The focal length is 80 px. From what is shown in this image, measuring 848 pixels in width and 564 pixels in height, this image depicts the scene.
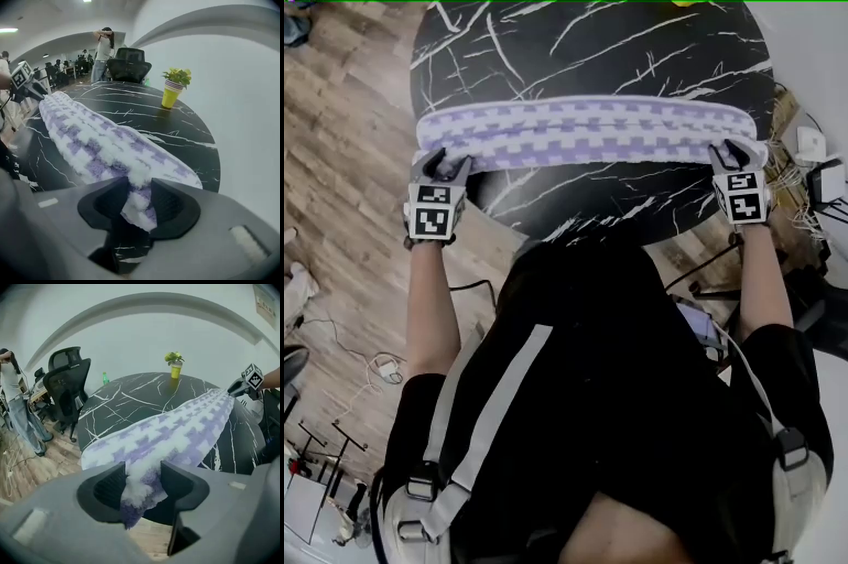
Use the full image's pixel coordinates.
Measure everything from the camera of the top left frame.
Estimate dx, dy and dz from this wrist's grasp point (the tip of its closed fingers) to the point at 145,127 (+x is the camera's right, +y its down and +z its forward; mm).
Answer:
(19, -82, 108)

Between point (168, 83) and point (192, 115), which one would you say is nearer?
point (168, 83)

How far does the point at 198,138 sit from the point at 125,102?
290 millimetres

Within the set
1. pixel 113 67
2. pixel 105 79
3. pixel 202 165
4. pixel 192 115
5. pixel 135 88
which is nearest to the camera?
pixel 202 165

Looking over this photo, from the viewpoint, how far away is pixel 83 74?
336.9 centimetres

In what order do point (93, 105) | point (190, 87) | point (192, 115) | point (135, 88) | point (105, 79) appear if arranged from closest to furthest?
point (93, 105)
point (192, 115)
point (135, 88)
point (190, 87)
point (105, 79)

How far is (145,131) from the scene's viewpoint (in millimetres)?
207

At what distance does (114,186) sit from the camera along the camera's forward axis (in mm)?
82

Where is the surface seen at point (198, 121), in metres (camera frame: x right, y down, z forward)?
(0.247, -0.079, 0.300)

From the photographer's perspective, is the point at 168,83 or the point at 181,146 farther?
the point at 168,83

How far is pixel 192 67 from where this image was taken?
461 millimetres

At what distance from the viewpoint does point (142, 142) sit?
161mm

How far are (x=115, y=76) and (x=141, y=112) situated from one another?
3.221ft

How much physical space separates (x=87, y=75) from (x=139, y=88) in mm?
4966

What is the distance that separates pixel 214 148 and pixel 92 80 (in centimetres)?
227.4

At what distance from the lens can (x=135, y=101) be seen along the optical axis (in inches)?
12.38

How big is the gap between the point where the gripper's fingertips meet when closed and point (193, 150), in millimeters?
165

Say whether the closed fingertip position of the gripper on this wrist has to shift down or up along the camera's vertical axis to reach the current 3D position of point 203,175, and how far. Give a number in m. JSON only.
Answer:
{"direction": "down", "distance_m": 0.029}

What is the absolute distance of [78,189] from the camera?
2.29 inches

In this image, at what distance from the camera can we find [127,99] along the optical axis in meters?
0.32

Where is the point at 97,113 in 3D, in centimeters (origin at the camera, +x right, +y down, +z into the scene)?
(-12.7, -7.9, 22.4)

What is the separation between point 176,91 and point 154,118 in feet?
0.47

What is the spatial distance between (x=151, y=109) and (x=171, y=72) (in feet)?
0.54

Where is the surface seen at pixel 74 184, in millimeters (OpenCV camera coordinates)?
(-104, 70, 102)

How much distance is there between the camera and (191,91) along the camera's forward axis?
22.05 inches

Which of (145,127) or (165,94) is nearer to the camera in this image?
(145,127)

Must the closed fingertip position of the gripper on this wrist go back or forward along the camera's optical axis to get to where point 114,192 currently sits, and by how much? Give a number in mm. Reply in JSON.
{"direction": "back", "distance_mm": 27}
